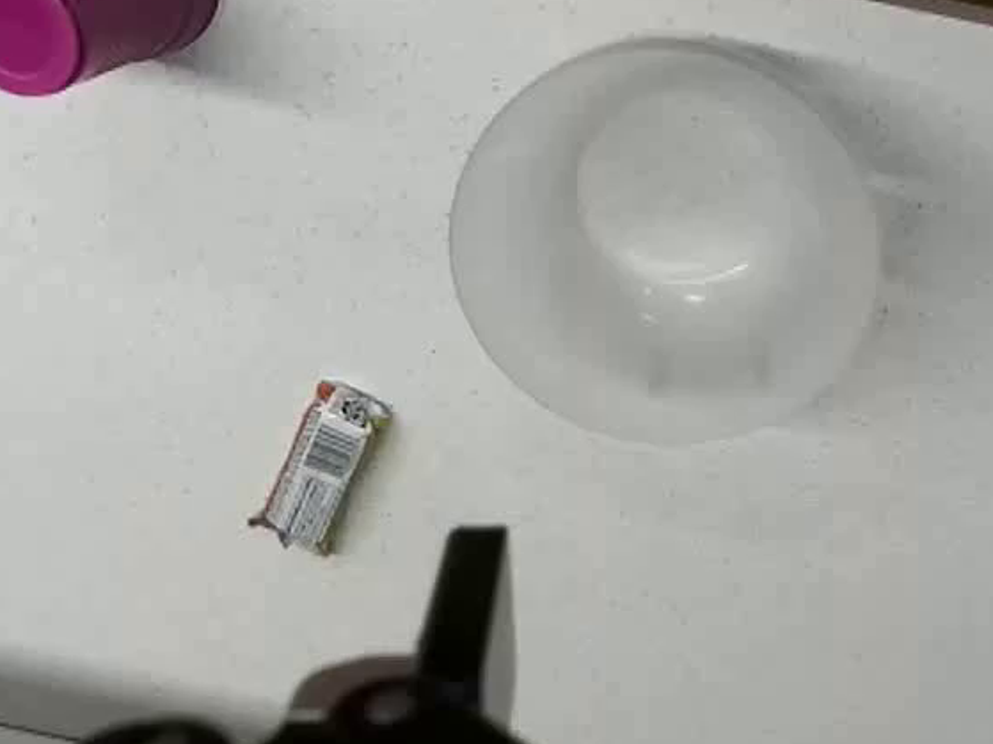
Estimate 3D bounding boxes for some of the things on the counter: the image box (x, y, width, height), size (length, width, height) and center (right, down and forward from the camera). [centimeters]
1. translucent plastic bowl: [451, 41, 430, 401], [19.7, 19.1, 8.5], [8.6, -6.7, 63.4] cm

